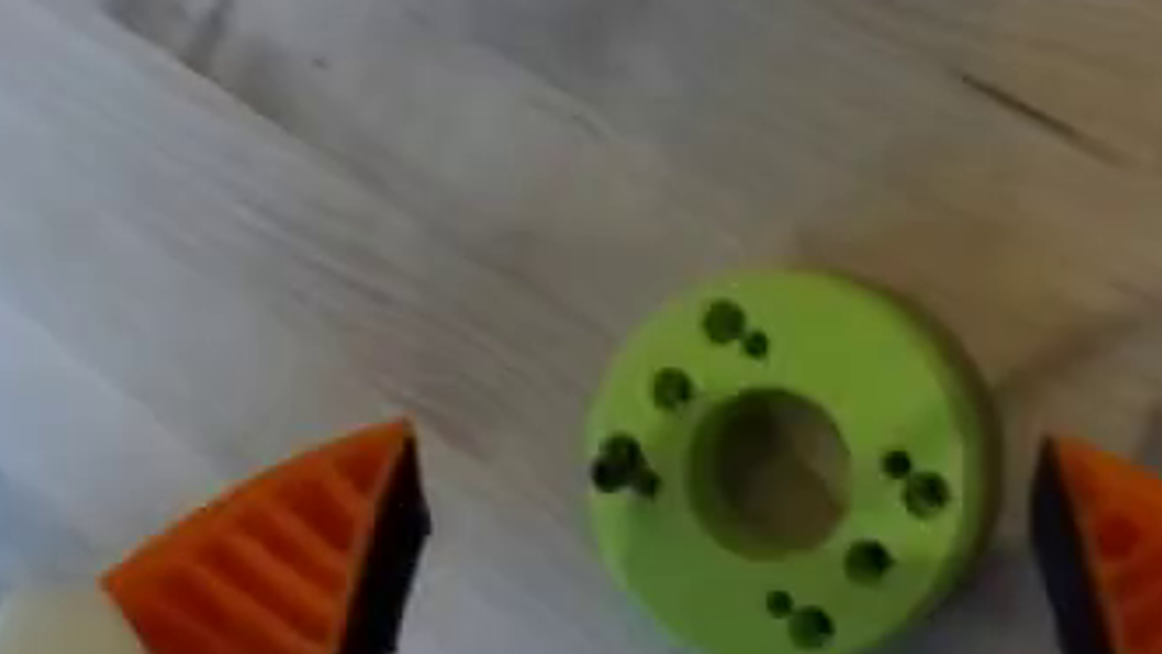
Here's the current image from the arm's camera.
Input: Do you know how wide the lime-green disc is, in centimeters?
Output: Around 8.6 centimetres
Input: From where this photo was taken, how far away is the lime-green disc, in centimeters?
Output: Around 27.1 centimetres
